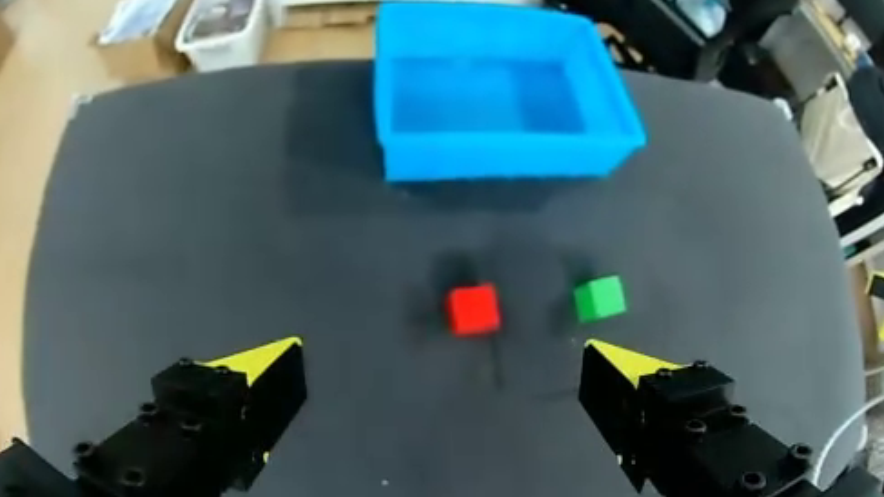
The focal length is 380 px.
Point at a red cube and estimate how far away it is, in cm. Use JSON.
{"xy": [476, 311], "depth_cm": 26.3}
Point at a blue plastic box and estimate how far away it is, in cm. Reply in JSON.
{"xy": [509, 149], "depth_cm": 29.7}
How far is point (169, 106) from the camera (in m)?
0.324
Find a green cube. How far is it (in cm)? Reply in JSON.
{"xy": [599, 298], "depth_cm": 28.0}
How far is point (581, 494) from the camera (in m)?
0.235
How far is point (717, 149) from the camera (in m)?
0.418
